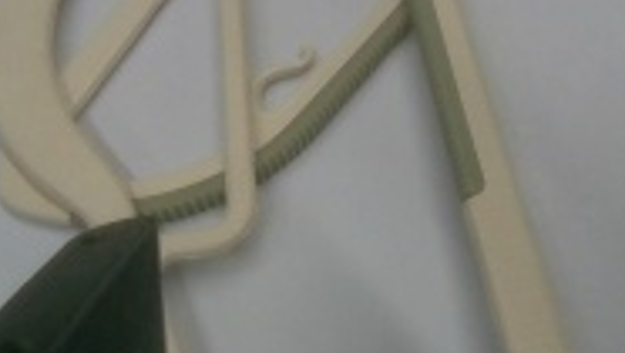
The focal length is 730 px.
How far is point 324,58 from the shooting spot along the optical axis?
199 millimetres

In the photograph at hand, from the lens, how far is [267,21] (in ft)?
0.685

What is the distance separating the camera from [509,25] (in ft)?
0.660

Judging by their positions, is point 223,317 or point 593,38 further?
point 593,38

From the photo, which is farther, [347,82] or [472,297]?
[347,82]

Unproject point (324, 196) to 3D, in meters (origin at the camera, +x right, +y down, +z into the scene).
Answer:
(0.003, 0.005, 0.176)

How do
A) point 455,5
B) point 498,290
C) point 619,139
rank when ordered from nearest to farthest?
point 498,290, point 619,139, point 455,5

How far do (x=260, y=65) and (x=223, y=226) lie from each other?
0.052m

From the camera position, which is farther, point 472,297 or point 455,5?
point 455,5

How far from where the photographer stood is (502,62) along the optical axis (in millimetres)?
194

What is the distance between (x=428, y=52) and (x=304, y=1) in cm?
4.2

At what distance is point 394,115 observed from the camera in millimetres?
187

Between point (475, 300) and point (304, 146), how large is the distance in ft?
0.186

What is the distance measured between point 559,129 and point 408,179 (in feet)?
0.134

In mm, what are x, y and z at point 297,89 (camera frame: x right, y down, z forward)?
(-4, -22, 191)

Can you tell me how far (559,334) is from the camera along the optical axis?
14.9cm

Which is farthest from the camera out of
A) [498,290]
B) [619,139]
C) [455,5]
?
[455,5]

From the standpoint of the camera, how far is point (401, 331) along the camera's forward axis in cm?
15.7

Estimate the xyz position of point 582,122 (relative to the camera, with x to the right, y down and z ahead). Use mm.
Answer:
(68, -13, 182)

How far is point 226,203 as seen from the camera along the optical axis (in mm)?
177

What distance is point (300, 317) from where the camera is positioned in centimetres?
16.0

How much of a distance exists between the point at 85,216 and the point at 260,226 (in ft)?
0.136

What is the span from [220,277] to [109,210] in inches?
1.25
